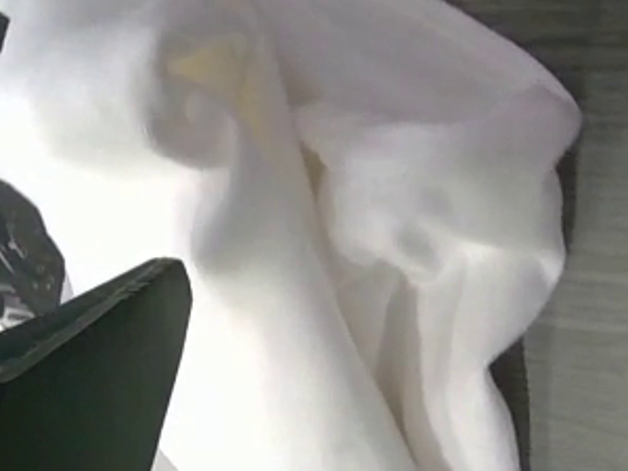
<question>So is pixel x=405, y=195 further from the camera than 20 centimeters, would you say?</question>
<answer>No.</answer>
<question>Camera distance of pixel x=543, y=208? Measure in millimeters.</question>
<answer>154</answer>
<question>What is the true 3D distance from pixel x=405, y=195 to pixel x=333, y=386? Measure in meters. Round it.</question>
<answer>0.05</answer>
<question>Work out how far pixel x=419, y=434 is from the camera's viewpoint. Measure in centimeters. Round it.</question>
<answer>19</answer>
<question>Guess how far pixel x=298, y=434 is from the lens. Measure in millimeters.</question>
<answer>180</answer>
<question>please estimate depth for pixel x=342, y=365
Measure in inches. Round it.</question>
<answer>7</answer>
